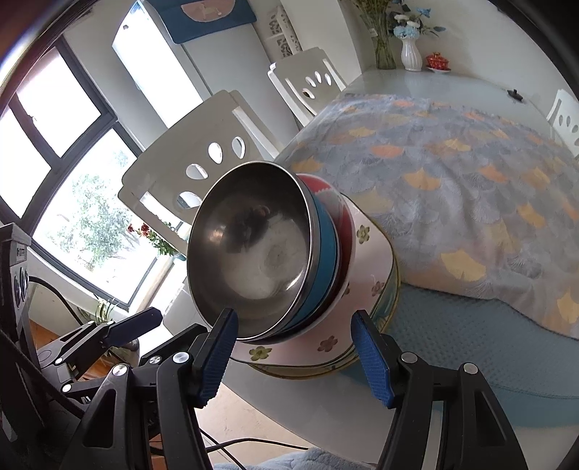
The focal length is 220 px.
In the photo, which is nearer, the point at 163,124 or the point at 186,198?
the point at 186,198

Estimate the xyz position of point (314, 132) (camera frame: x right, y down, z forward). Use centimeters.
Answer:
(5.0, -26.7, 42.9)

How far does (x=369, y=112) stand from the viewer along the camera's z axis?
1.380 ft

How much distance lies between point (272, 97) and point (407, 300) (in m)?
1.299

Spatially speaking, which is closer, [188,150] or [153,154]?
[153,154]

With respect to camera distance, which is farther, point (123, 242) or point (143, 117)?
point (123, 242)

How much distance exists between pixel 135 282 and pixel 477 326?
202.0 centimetres

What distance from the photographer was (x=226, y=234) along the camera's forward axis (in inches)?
6.99

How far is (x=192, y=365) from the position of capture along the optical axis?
0.071 metres

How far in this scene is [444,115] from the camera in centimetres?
34.2

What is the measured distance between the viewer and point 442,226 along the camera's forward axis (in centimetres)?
21.9

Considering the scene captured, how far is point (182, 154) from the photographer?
0.380 metres

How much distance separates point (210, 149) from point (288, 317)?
44.1cm

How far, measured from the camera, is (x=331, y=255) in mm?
129

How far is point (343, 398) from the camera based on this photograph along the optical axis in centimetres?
17.2

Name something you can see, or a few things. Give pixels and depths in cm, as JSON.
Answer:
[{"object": "gold-rimmed plate", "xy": [343, 359], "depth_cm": 16.2}, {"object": "patterned cloth", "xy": [452, 174], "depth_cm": 25.3}]

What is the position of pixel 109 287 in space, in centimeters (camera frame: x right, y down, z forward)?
(-143.3, 25.2, 131.0)

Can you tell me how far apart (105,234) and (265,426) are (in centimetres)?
161.9
